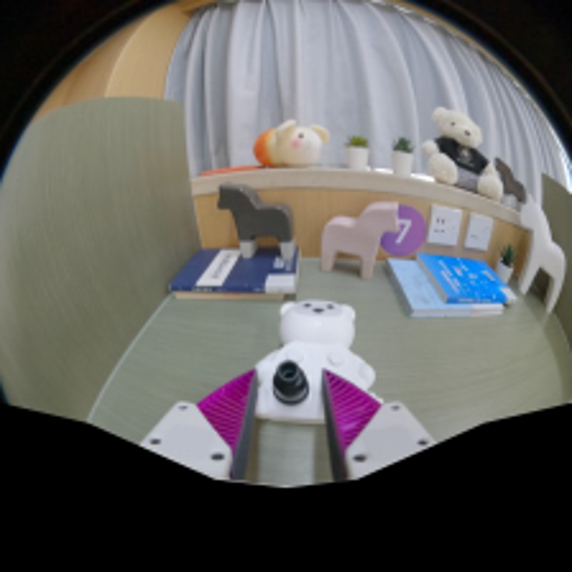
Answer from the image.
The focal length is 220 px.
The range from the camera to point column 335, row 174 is 38.5 centimeters.
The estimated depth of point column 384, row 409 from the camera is 9.4 centimeters.
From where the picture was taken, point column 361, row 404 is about 10.7 centimeters away.
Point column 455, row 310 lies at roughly 29.5 centimeters from the camera.
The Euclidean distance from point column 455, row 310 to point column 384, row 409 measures 31.1 centimeters.
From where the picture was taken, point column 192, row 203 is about 45.0 centimeters away.
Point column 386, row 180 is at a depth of 37.1 centimeters.
